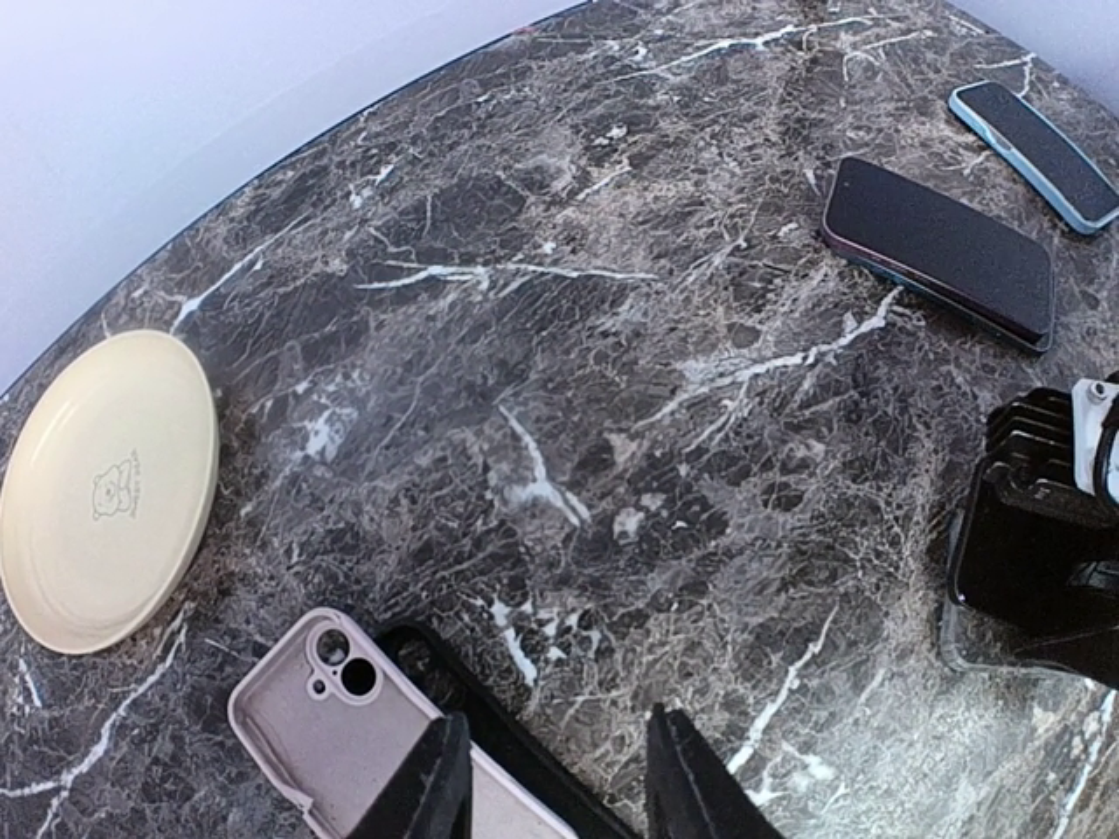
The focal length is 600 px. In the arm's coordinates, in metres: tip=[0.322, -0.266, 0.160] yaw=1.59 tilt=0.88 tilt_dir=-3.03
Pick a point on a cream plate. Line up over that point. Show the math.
Cream plate: at (111, 479)
Going straight down, the gripper lands at: (598, 714)
Offset right in the picture ~ -0.288 m
Offset up in the picture ~ 0.112 m
Picture right, in the arm's axes = (cos(yaw), sin(yaw)) = (cos(1.59), sin(1.59)) = (-0.019, 1.000)
Picture up, in the arm's axes = (-sin(yaw), cos(yaw)) = (-1.000, -0.019)
Move = offset right * picture right + offset up * picture up = -0.288 * (-0.019, 1.000) + 0.112 * (-1.000, -0.019) = (-0.107, -0.290) m
New position = tip + move = (0.322, -0.266) + (-0.107, -0.290) = (0.215, -0.556) m
Length of the move = sqrt((-0.107)**2 + (-0.290)**2) = 0.309 m
Lined up before moving (within 0.02 m)? 0.309 >= 0.02, so no
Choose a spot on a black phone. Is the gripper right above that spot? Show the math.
Black phone: at (887, 222)
Going straight down, the gripper lands at: (598, 714)
Offset right in the picture ~ 0.174 m
Offset up in the picture ~ 0.228 m
Picture right, in the arm's axes = (cos(yaw), sin(yaw)) = (cos(1.59), sin(1.59)) = (-0.019, 1.000)
Picture up, in the arm's axes = (-sin(yaw), cos(yaw)) = (-1.000, -0.019)
Move = offset right * picture right + offset up * picture up = 0.174 * (-0.019, 1.000) + 0.228 * (-1.000, -0.019) = (-0.231, 0.170) m
New position = tip + move = (0.322, -0.266) + (-0.231, 0.170) = (0.091, -0.096) m
Length of the move = sqrt((-0.231)**2 + 0.170**2) = 0.287 m
Lined up (within 0.02 m)? 0.287 >= 0.02, so no
